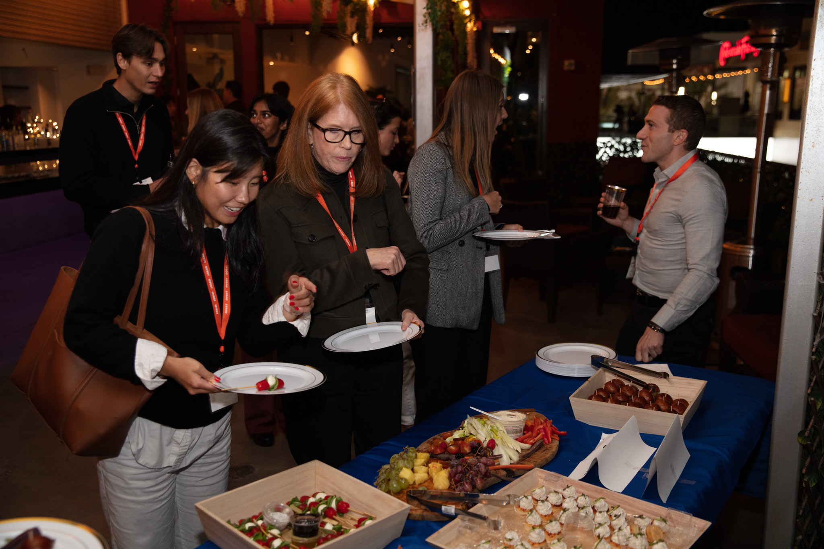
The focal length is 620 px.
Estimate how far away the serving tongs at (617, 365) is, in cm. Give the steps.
Edge pixels: (590, 358), (668, 378)
True span ≈ 25.7 cm
Span in the image = √((668 − 590)² + (378 − 358)²) = 81 px
Distance from the camera = focal length × true span ÷ span in the image = 620 × 25.7 ÷ 81 = 196.7 cm
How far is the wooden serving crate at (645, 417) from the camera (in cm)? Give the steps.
Edge pixels: (573, 393), (697, 409)
True span ≈ 35.2 cm
Span in the image = √((697 − 573)² + (409 − 393)²) = 125 px
Distance from the camera = focal length × true span ÷ span in the image = 620 × 35.2 ÷ 125 = 174.6 cm
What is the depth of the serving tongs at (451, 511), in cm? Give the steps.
Edge pixels: (406, 493), (518, 500)
True span ≈ 23.2 cm
Span in the image = √((518 − 406)² + (500 − 493)²) = 112 px
Distance from the camera = focal length × true span ÷ span in the image = 620 × 23.2 ÷ 112 = 128.4 cm
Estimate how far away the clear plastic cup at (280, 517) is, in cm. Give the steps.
Edge pixels: (263, 509), (290, 519)
True span ≈ 5.5 cm
Span in the image = √((290 − 263)² + (519 − 509)²) = 29 px
Distance from the camera = focal length × true span ÷ span in the image = 620 × 5.5 ÷ 29 = 117.6 cm
